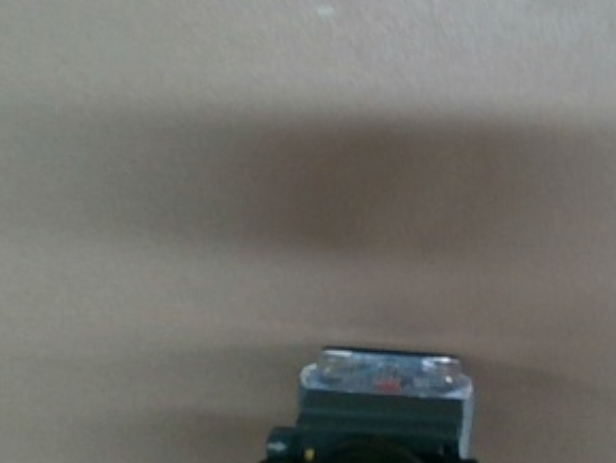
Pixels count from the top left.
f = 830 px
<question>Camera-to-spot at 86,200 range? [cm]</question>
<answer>20.0 cm.</answer>
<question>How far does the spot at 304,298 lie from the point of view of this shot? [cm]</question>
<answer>19.7 cm.</answer>
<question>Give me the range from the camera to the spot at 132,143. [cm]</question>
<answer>19.6 cm.</answer>
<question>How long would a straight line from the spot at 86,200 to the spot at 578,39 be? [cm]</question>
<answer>11.9 cm.</answer>
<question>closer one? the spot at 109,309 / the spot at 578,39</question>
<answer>The spot at 578,39.</answer>
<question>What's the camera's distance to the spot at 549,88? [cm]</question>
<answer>17.9 cm.</answer>
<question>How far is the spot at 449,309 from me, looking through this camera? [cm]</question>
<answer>19.2 cm.</answer>
